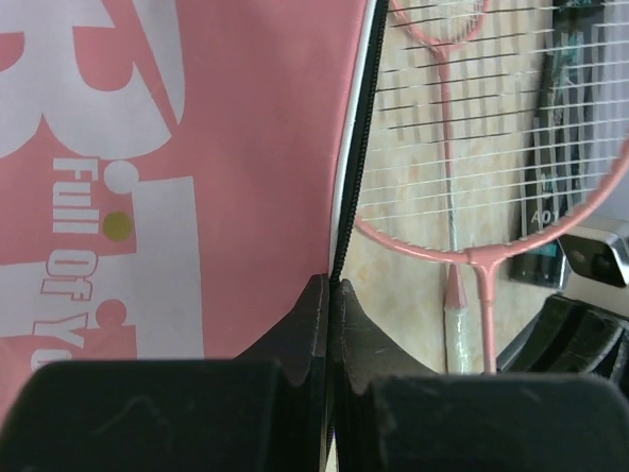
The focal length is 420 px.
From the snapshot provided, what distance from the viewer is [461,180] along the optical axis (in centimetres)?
43.5

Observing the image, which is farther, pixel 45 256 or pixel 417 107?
pixel 417 107

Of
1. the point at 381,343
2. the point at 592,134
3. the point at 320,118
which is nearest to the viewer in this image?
the point at 381,343

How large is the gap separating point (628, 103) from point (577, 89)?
0.723ft

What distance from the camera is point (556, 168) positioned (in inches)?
19.32

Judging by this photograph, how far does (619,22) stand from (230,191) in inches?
28.87

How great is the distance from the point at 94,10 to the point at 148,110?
0.143 ft

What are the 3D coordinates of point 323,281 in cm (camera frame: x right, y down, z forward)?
(0.3, 1.5, 13.8)

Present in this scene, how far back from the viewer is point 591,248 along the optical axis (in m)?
0.268

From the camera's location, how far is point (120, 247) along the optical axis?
6.67 inches

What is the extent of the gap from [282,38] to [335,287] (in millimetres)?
95

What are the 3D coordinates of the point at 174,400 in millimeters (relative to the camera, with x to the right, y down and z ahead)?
(-11, 13, 33)

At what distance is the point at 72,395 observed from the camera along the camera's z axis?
33 millimetres

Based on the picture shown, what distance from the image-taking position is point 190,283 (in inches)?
6.51

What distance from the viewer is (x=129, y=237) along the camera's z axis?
0.169 meters

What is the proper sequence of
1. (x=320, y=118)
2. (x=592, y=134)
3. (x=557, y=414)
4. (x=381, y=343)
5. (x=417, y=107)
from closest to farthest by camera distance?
(x=557, y=414), (x=381, y=343), (x=320, y=118), (x=417, y=107), (x=592, y=134)

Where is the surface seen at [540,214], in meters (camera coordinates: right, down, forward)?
(0.274, -0.026, 0.493)

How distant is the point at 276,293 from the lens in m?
0.154

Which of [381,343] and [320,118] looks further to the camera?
[320,118]

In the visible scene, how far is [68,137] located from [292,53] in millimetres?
93

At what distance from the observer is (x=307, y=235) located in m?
0.150

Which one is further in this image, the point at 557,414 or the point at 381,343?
the point at 381,343
